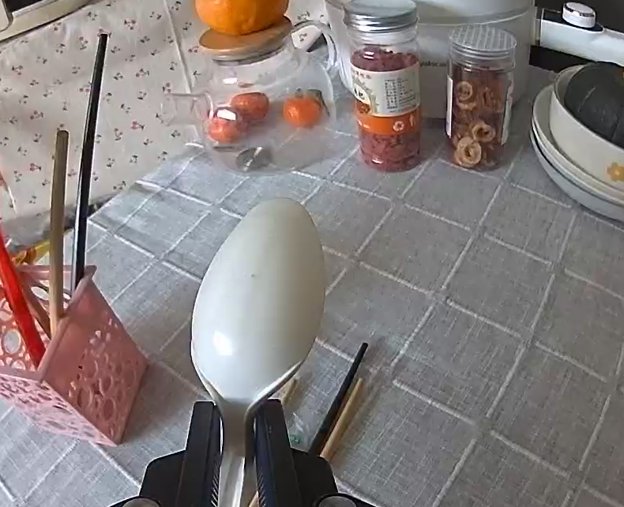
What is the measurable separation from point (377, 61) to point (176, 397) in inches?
11.36

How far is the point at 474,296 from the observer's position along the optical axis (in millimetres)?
331

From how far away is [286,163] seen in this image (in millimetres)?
458

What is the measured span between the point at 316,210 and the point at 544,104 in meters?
0.239

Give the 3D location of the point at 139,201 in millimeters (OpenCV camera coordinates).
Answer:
(-166, -52, 450)

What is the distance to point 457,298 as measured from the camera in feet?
1.089

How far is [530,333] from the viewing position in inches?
12.04

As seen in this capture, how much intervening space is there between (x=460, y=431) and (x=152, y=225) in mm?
311

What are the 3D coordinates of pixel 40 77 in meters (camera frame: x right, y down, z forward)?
(-0.344, -0.239, 0.536)

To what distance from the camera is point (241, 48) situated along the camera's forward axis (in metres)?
0.375

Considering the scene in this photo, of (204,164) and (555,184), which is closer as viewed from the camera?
(555,184)

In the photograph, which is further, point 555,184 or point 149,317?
point 555,184

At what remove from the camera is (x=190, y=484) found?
0.082m

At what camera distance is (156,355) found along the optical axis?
0.326 m

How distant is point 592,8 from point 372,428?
69.7 centimetres

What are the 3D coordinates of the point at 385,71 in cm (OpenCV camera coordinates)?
(6.0, -14.2, 36.1)

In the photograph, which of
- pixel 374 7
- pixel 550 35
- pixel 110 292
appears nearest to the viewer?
pixel 374 7

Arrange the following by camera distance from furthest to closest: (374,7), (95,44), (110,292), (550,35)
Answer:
1. (95,44)
2. (550,35)
3. (110,292)
4. (374,7)

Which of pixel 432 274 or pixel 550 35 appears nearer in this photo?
pixel 432 274

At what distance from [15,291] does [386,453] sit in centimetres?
24.1

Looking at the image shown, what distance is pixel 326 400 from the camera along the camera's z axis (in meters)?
0.293

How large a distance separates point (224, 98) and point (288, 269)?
1.100 feet

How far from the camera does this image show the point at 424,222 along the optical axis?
384 mm
